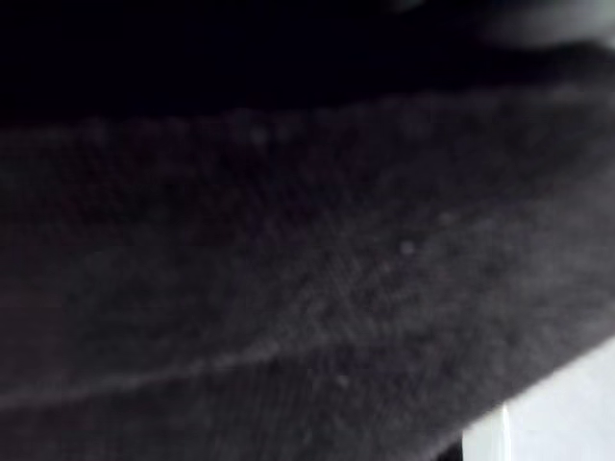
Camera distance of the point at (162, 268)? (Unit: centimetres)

4.9 centimetres.

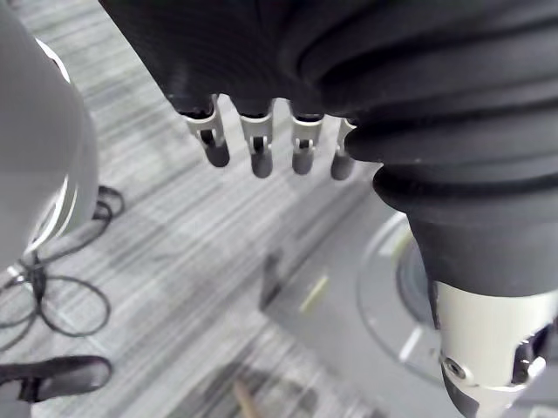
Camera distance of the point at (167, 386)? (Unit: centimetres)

55.8 centimetres.

